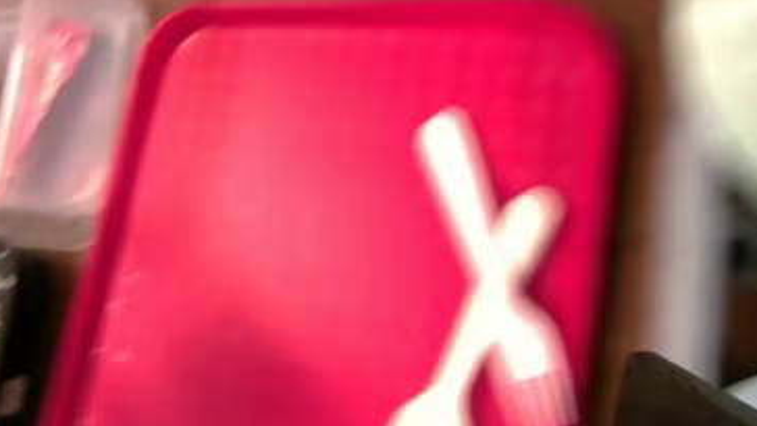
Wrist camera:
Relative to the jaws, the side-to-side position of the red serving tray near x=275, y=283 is 0.015 metres to the left.
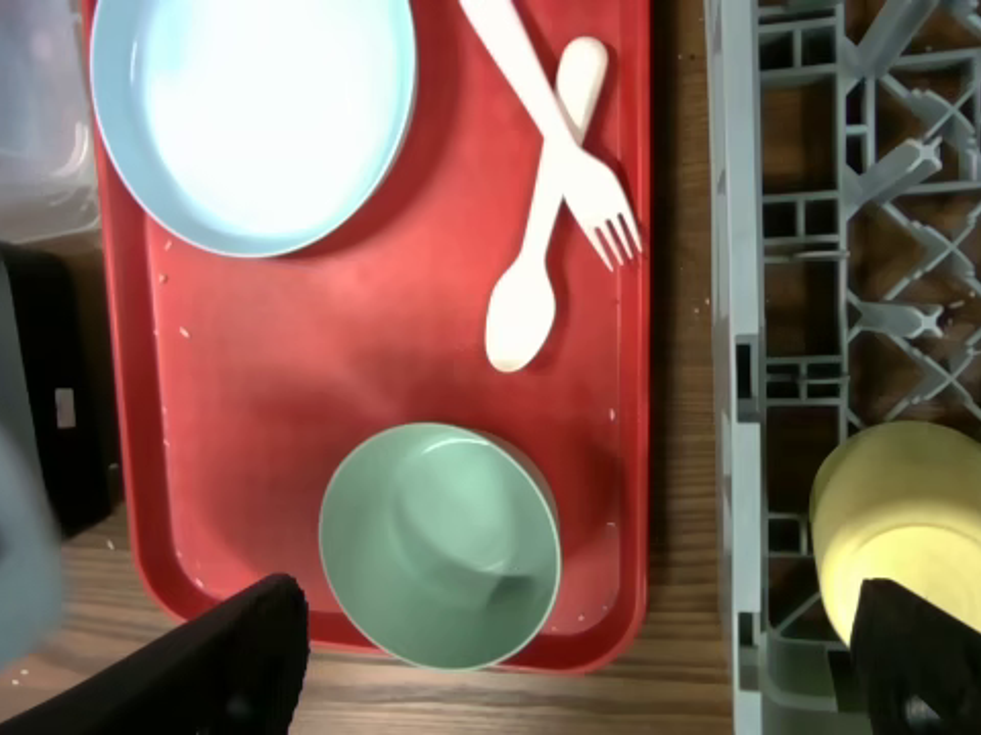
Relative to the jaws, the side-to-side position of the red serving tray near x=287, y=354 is 0.161 metres to the left.
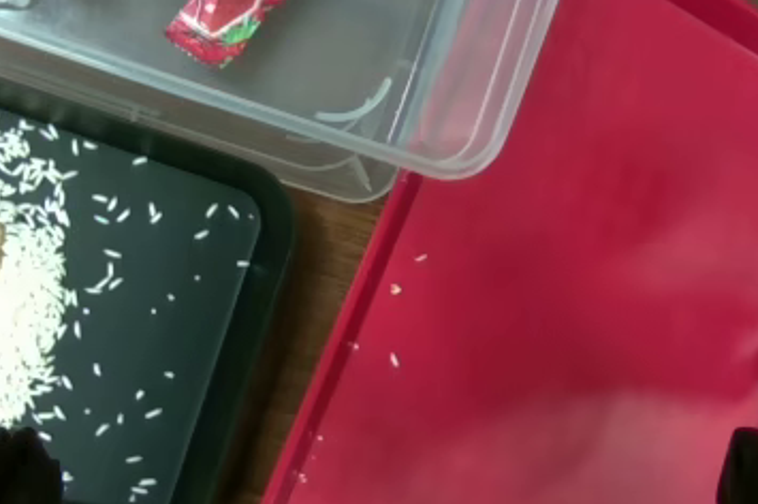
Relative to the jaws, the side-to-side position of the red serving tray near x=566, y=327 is 0.088 metres to the right.
